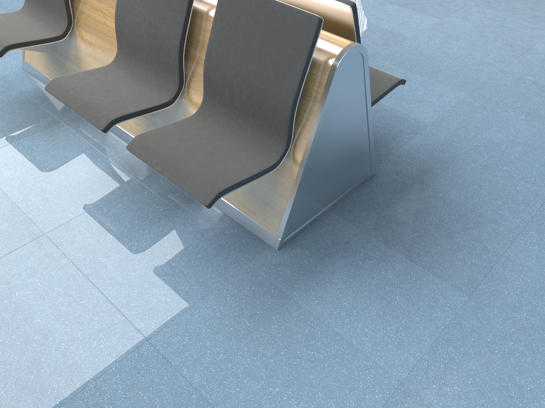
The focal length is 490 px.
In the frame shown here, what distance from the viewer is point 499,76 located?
10.7ft

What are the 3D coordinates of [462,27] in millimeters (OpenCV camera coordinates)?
(1521, -1418, 3880)

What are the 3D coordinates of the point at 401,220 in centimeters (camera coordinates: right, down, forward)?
(59, 8, 221)

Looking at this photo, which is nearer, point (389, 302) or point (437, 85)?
point (389, 302)

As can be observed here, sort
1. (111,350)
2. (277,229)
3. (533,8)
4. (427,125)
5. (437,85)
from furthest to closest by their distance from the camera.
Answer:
(533,8) > (437,85) > (427,125) > (277,229) > (111,350)

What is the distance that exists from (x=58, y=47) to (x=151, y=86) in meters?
0.96

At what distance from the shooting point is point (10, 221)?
214 centimetres

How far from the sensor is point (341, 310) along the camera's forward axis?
6.03ft

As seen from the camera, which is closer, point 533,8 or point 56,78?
point 56,78

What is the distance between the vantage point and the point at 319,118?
5.87 feet

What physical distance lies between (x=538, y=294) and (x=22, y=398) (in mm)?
1898

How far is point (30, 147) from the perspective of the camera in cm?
254

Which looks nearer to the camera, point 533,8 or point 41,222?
point 41,222

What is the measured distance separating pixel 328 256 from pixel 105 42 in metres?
1.62

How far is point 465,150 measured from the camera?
8.62 feet

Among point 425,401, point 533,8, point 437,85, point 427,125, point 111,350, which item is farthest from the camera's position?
point 533,8

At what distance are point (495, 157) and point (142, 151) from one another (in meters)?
1.83

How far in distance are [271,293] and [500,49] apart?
9.31 feet

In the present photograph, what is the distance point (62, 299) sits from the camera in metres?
1.84

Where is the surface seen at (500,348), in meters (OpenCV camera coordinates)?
(0.82, 0.52, 1.73)

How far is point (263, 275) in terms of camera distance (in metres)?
1.95

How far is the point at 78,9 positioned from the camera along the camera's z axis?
8.67 feet

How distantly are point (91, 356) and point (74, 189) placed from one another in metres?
0.93
